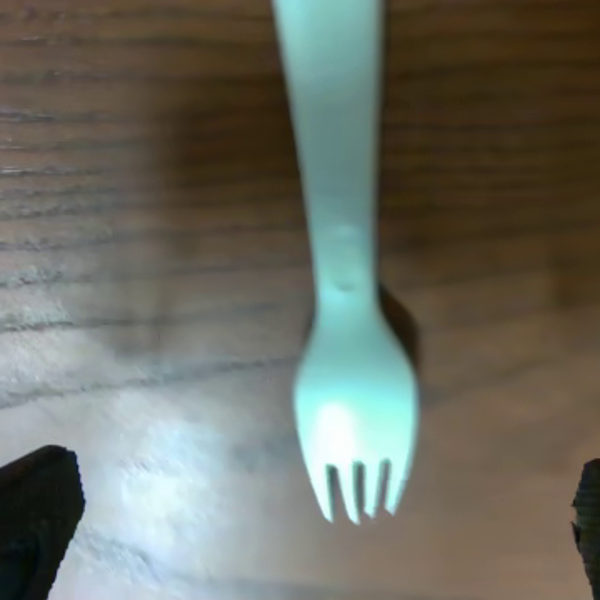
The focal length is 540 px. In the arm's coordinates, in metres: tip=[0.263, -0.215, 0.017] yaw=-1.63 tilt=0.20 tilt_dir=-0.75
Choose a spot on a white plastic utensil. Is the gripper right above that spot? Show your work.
White plastic utensil: at (355, 380)
Going straight down, the gripper lands at: (308, 424)
Gap right in the image ≈ 0.010 m
Gap up in the image ≈ 0.011 m
Image right, in the arm's axes = (cos(yaw), sin(yaw)) = (cos(-1.63), sin(-1.63)) = (-0.059, -0.998)
Image up, in the arm's axes = (-sin(yaw), cos(yaw)) = (0.998, -0.059)
Move = gap right * image right + gap up * image up = 0.010 * (-0.059, -0.998) + 0.011 * (0.998, -0.059) = (0.010, -0.011) m
Target = tip + move = (0.263, -0.215) + (0.010, -0.011) = (0.273, -0.226) m
Length of the move = sqrt(0.010^2 + (-0.011)^2) = 0.015 m
Lined up (within 0.02 m)? 0.015 < 0.02, so yes
